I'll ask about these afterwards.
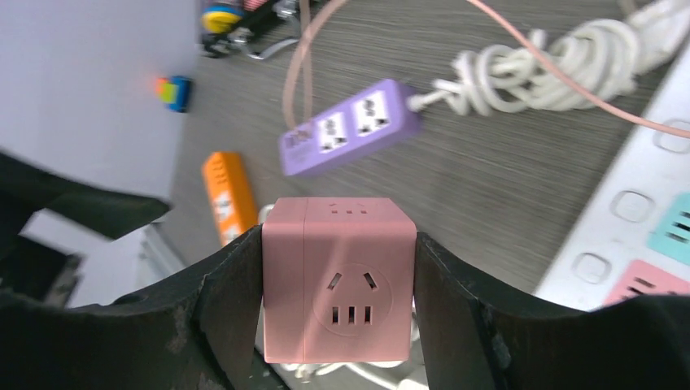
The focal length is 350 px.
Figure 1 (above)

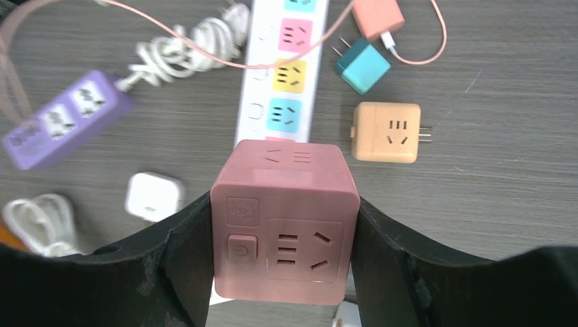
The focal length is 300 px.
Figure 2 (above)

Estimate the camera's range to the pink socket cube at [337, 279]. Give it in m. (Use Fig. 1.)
0.133 meters
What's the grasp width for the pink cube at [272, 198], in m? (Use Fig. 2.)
0.056 meters
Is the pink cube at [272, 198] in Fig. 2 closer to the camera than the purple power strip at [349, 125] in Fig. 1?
yes
